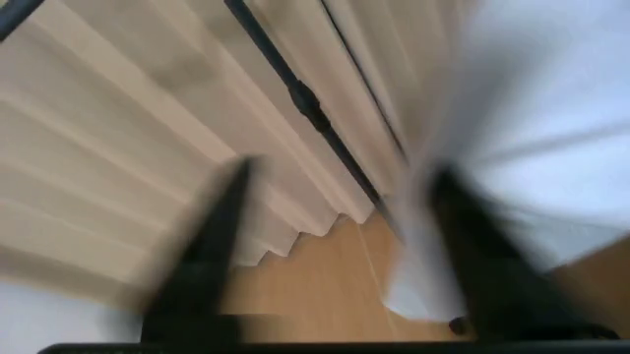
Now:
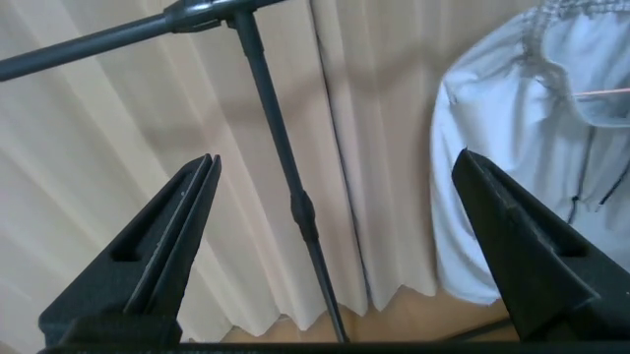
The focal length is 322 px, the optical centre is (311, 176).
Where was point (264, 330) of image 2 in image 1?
[326, 230]
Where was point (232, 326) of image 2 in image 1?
[299, 233]
